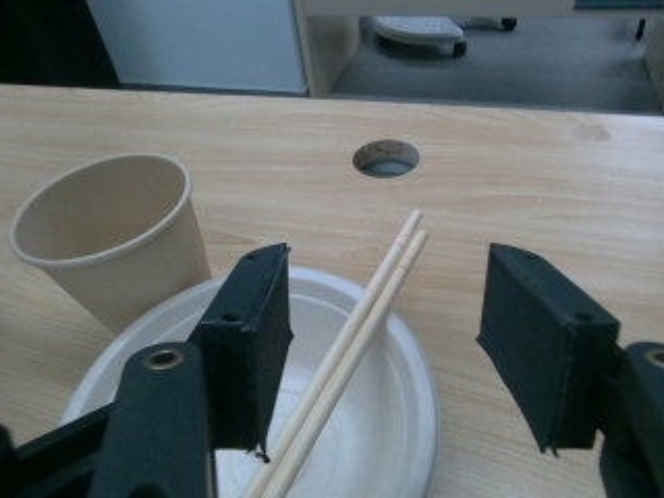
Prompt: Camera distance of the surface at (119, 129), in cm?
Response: It's roughly 42.2cm from the lens.

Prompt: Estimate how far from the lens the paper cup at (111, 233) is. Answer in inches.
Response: 9.3in from the camera.

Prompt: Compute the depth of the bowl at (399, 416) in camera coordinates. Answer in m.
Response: The camera is 0.164m from the bowl at (399, 416).

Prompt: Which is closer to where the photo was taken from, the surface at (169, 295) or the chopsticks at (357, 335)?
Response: The chopsticks at (357, 335) is closest.

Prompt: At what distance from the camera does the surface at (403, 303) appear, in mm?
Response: Around 242mm.

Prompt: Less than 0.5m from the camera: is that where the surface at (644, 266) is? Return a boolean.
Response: True

